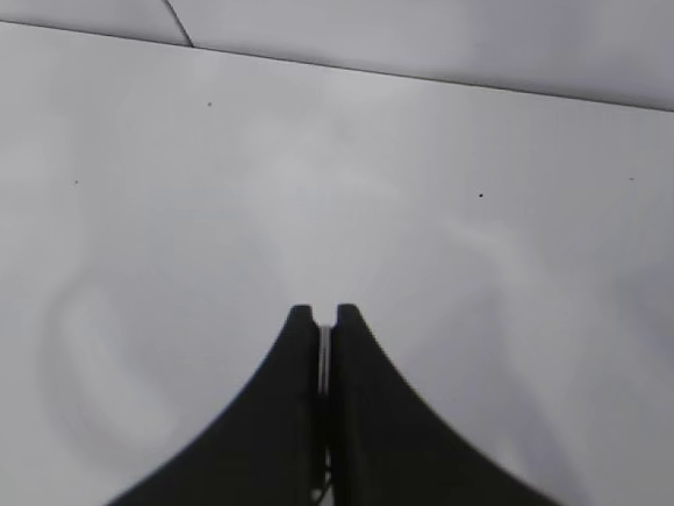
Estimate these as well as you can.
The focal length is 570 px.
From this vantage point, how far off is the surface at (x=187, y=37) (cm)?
About 34.5 cm.
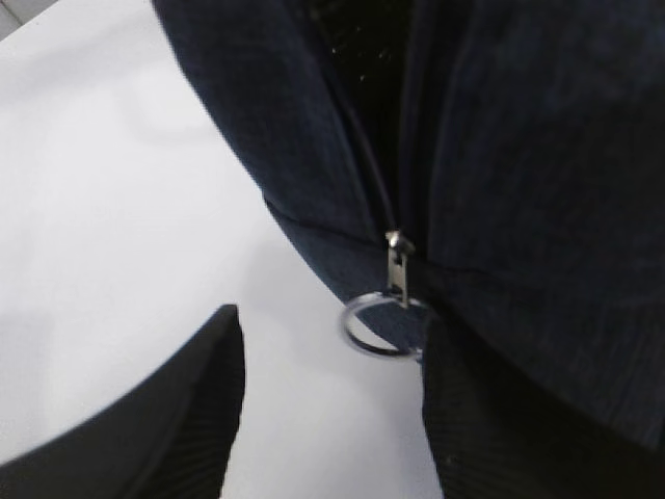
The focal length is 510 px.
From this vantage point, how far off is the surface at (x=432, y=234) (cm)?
About 9.2 cm.
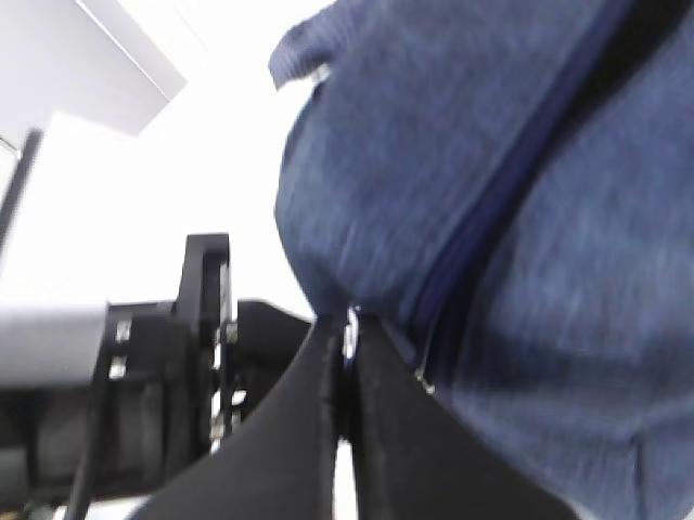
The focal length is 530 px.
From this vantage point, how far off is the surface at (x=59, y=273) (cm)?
About 56.4 cm.
